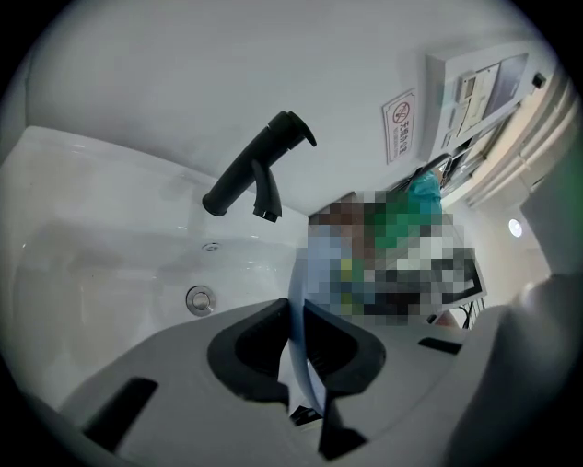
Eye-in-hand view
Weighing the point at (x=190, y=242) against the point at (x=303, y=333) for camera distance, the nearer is the point at (x=303, y=333).
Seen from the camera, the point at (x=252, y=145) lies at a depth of 5.9 inches.
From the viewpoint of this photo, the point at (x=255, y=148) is 5.8 inches away.
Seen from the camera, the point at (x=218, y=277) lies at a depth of 11.2 inches.
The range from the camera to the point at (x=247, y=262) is 13.1 inches.
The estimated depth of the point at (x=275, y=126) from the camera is 5.1 inches.
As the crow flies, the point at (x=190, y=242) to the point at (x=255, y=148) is 6.5 inches.
